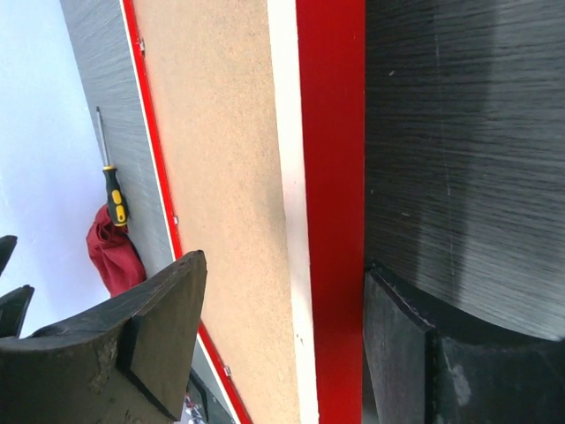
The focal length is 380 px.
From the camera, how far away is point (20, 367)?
0.158ft

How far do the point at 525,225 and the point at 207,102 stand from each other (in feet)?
0.628

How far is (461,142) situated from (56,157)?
0.805 meters

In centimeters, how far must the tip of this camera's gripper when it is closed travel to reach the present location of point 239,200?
9.6

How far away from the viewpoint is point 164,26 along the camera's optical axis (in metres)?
0.298

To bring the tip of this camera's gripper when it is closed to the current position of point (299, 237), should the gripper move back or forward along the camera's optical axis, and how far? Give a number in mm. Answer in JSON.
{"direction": "back", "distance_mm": 22}

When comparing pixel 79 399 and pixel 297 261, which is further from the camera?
pixel 297 261

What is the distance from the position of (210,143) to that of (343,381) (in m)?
0.176

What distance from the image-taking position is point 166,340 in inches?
4.06

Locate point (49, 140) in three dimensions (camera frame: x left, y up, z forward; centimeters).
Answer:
(45.2, 13.8, 74.4)

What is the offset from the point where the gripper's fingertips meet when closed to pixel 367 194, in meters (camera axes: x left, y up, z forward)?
(-0.045, 0.029, 0.046)

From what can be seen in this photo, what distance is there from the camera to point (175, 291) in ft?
0.364

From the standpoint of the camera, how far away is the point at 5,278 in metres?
0.752

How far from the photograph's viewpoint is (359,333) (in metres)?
0.139

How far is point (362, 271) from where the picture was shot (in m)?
0.131

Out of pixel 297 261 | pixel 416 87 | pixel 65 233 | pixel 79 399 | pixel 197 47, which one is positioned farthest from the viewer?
pixel 65 233

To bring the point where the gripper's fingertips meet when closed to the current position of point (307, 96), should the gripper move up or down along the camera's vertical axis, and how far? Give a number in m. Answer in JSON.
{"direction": "up", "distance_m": 0.052}

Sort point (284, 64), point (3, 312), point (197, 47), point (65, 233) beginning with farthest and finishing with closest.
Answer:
point (65, 233)
point (3, 312)
point (197, 47)
point (284, 64)

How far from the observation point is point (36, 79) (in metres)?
0.709

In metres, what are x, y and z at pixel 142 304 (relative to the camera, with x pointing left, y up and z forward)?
(0.034, -0.023, 0.093)

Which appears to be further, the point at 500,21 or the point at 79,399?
the point at 500,21

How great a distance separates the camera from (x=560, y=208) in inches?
4.93

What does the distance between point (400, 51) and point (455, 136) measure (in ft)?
0.138

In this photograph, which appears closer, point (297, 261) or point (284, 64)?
point (284, 64)

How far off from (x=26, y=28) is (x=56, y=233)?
1.270 feet

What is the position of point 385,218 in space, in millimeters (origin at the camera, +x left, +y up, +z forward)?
(-51, -3, 190)

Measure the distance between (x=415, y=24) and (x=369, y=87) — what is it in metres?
0.033
